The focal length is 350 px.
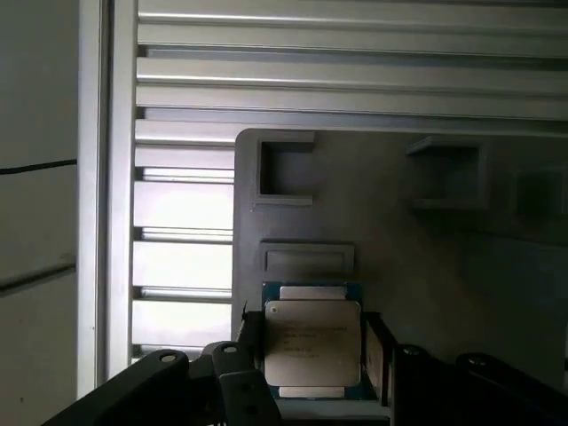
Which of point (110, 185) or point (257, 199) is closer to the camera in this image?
point (257, 199)

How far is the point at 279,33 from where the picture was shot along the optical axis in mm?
225

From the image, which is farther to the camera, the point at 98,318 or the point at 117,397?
the point at 98,318

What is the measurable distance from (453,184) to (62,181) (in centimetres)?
114.9

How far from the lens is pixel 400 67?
0.741 feet

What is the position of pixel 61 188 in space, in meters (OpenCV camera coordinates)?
(-0.677, -0.087, 1.055)

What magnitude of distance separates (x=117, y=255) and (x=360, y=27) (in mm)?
218

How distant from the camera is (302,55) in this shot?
0.227 metres

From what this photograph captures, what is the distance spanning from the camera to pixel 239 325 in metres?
0.224

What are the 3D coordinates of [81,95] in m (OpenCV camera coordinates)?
(-0.133, -0.080, 0.226)

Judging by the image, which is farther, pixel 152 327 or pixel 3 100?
pixel 3 100

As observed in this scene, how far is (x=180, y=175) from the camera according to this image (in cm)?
23.1

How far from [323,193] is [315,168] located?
16 millimetres

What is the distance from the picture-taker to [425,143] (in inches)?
7.56

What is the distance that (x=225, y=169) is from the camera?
0.230 metres

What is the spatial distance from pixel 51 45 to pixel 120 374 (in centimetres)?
127.3

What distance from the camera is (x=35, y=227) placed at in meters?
1.058
